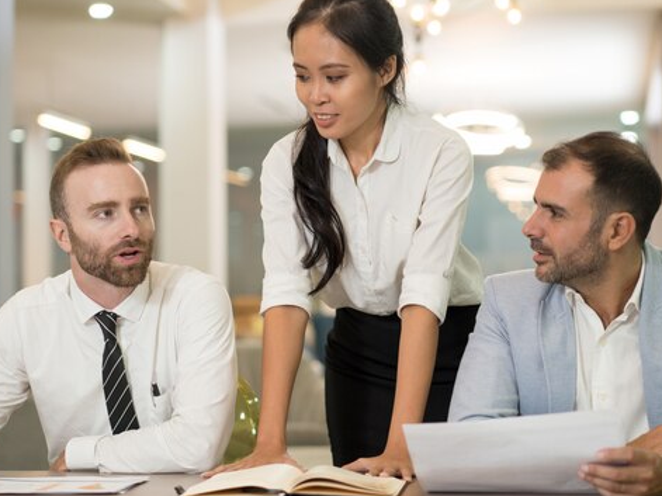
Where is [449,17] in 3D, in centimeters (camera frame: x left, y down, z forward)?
(-88, -172, 879)

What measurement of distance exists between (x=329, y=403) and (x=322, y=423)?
7.35 feet

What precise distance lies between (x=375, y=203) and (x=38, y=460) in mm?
1140

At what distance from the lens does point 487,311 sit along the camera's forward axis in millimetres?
2265

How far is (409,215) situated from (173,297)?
53 centimetres

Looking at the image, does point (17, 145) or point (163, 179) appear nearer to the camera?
point (163, 179)

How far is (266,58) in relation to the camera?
10575 mm

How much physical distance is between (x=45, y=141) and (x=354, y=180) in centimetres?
1172

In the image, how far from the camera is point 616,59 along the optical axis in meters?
11.2

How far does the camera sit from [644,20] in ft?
31.1

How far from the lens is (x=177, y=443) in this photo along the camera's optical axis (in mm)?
2244

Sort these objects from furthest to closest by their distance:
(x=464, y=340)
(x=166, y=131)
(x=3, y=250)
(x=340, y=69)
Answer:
1. (x=166, y=131)
2. (x=3, y=250)
3. (x=464, y=340)
4. (x=340, y=69)

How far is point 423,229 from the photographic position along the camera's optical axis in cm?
238

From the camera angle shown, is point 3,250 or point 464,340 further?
point 3,250

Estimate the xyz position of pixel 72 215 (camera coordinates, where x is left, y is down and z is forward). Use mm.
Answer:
(546, -68, 2483)

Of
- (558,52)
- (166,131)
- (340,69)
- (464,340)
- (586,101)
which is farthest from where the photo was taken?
(586,101)

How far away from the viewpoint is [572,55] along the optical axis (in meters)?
10.9

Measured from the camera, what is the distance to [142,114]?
13.7 m

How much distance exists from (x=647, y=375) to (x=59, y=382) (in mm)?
1193

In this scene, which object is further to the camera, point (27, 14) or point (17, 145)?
point (17, 145)

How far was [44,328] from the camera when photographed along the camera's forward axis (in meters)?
2.48

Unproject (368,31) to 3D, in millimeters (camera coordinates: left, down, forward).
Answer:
(-74, -420, 2282)

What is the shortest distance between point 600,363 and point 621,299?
5.3 inches
